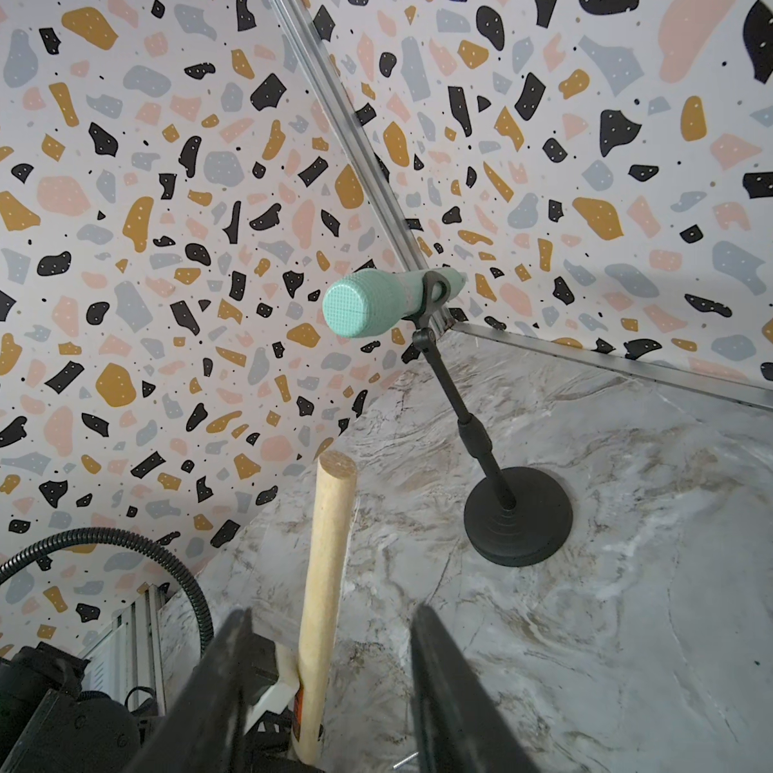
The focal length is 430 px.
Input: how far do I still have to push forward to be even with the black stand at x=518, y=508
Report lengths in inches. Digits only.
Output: 12.2
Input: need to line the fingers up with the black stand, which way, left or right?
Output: right
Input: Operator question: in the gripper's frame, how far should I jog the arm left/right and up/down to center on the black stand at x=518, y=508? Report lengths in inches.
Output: right: 8.0, down: 9.5
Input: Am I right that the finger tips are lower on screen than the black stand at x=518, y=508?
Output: yes
